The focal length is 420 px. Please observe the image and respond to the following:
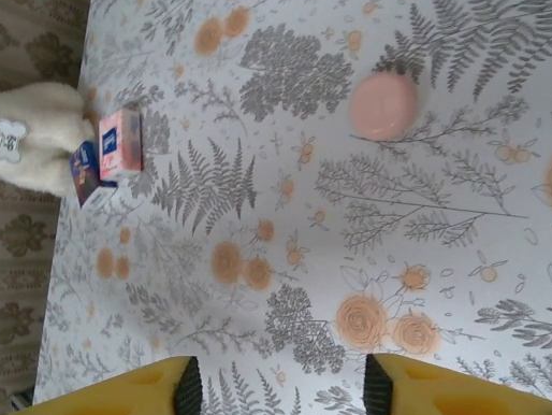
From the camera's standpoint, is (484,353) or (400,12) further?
(400,12)

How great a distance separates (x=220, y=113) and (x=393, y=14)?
0.616 ft

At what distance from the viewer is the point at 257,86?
1.306 ft

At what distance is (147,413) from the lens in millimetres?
66

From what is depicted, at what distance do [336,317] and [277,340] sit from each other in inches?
2.49

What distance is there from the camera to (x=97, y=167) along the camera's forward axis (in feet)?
1.722

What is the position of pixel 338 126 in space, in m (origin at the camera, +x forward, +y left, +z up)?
(0.340, -0.051, 0.065)

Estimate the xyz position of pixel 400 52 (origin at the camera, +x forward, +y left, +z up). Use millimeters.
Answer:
(313, -93, 116)

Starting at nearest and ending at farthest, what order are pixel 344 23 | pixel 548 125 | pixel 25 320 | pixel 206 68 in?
pixel 548 125
pixel 344 23
pixel 206 68
pixel 25 320

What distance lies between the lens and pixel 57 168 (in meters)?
0.568

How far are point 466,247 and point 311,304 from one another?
0.129m

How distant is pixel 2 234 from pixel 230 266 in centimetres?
43.7

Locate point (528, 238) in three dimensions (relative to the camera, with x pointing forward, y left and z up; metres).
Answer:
(0.251, -0.153, -0.019)

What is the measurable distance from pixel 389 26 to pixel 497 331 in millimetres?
230

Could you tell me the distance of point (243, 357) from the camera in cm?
38.2

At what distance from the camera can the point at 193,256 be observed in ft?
1.423

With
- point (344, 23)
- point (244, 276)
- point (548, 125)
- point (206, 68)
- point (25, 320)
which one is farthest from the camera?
point (25, 320)

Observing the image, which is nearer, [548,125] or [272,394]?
[548,125]

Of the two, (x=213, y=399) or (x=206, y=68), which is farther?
(x=206, y=68)

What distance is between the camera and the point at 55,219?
68.9cm

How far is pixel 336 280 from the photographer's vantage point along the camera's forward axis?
33.0 cm

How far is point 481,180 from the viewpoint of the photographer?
27.1cm

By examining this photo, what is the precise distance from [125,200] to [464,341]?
1.340 ft
